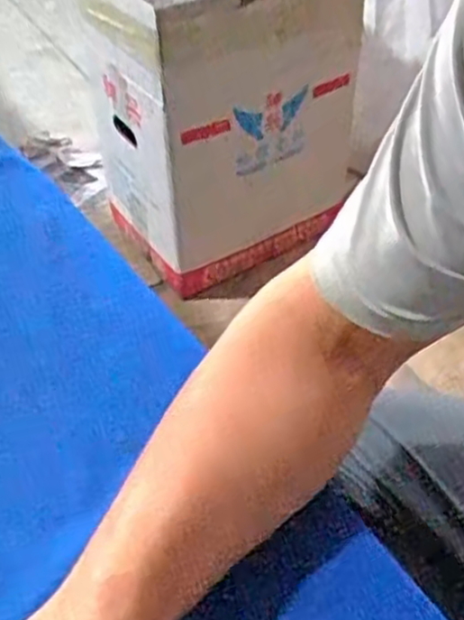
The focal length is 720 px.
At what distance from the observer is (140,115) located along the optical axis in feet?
3.820

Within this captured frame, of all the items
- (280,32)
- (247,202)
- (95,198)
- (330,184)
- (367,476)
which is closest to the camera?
(367,476)

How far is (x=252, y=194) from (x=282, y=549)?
96.2 cm

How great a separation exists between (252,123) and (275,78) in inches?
3.23

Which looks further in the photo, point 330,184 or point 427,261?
point 330,184

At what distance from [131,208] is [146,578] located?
43.07 inches

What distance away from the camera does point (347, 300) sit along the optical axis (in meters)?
0.360

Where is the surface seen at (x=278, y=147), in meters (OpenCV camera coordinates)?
(0.080, -0.275, 1.228)

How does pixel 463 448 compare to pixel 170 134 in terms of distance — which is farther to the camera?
pixel 170 134

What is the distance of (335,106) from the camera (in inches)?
49.76

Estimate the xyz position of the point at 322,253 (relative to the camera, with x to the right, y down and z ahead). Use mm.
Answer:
(47, -30, 377)

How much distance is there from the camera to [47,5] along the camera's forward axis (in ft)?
8.133

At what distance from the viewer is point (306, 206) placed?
1.403m

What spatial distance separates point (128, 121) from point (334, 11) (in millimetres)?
363

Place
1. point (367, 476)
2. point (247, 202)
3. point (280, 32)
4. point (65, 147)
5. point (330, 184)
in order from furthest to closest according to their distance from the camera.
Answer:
point (65, 147), point (330, 184), point (247, 202), point (280, 32), point (367, 476)

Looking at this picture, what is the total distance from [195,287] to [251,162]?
268 millimetres

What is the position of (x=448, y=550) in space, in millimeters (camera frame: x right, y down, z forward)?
(154, 171, 504)

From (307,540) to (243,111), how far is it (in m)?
0.866

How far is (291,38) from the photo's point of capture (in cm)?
105.5

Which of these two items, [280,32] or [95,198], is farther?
[95,198]

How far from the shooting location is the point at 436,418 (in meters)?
0.520

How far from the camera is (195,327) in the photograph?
1.309 m

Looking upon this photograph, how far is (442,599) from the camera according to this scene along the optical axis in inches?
19.41
